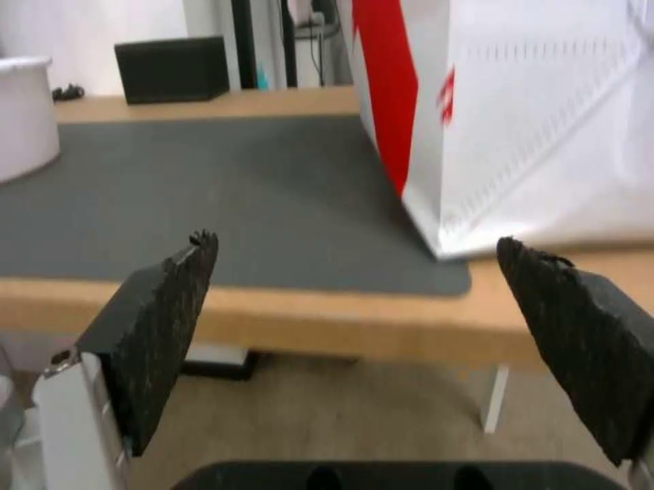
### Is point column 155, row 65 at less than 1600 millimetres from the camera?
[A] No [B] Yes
B

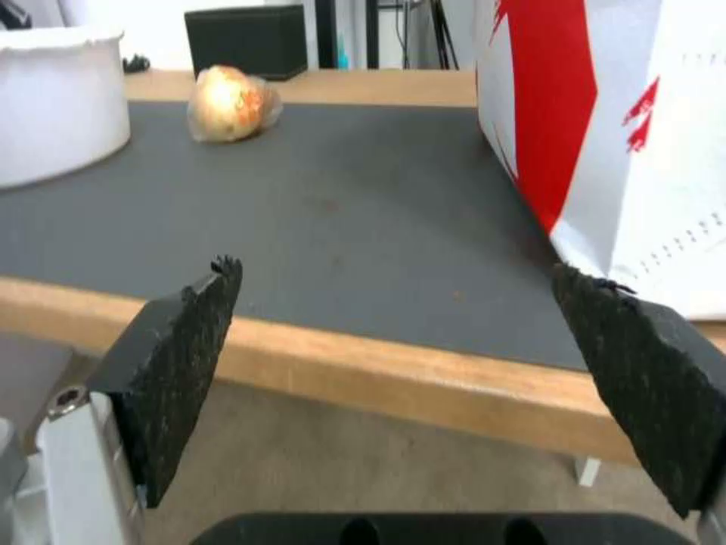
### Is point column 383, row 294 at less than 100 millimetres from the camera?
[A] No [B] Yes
A

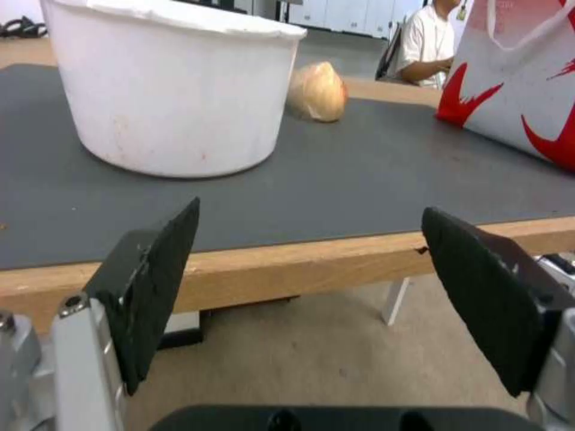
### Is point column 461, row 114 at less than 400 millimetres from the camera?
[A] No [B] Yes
A

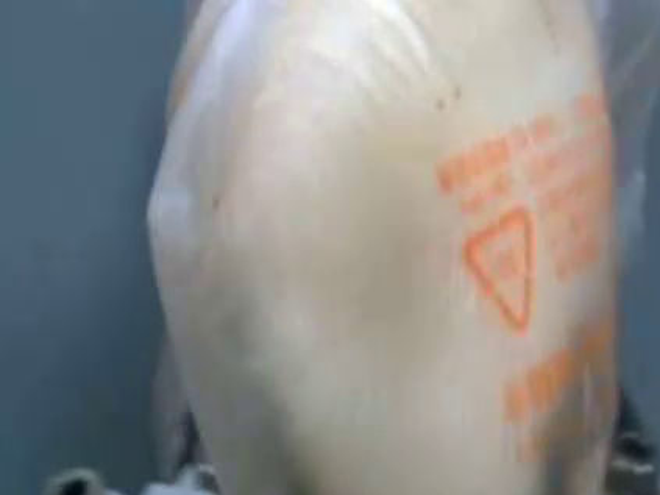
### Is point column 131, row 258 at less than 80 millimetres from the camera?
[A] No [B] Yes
A

